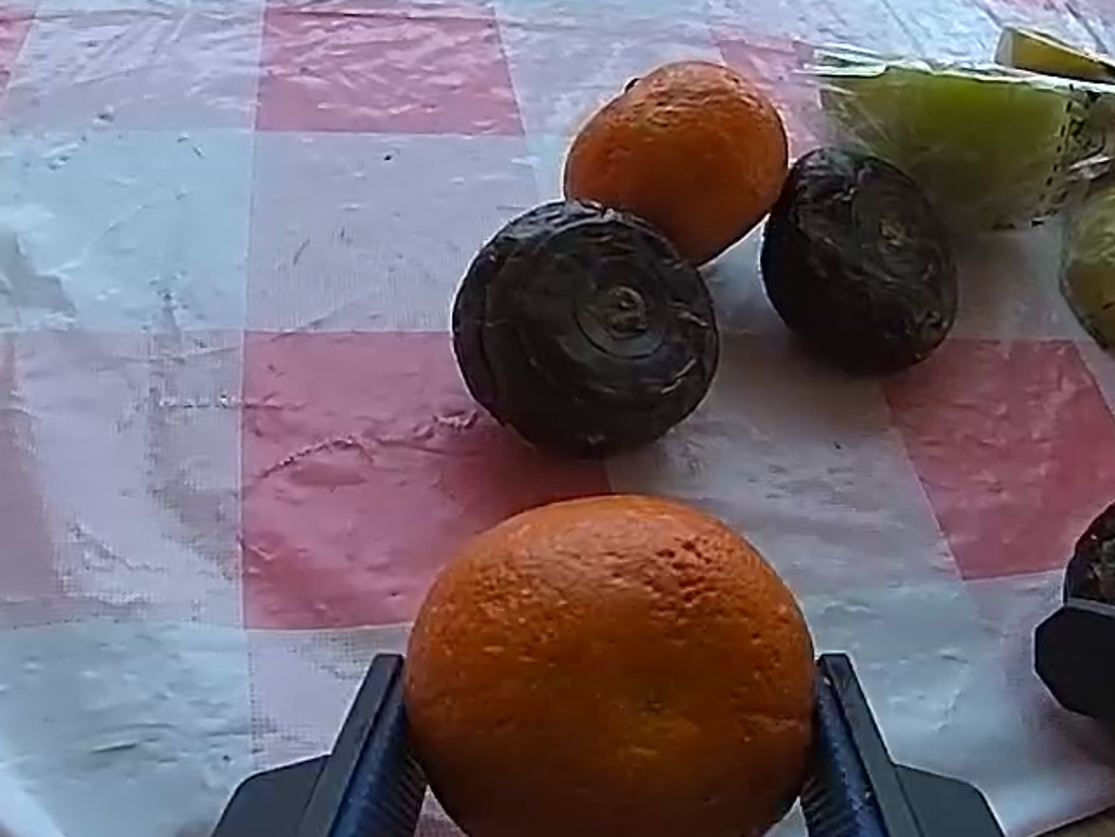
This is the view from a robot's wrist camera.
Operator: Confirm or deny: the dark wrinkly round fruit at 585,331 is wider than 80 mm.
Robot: no
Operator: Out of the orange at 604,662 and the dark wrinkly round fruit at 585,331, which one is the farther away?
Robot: the dark wrinkly round fruit
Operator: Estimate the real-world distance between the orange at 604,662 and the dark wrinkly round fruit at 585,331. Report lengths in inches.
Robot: approx. 2.7 in
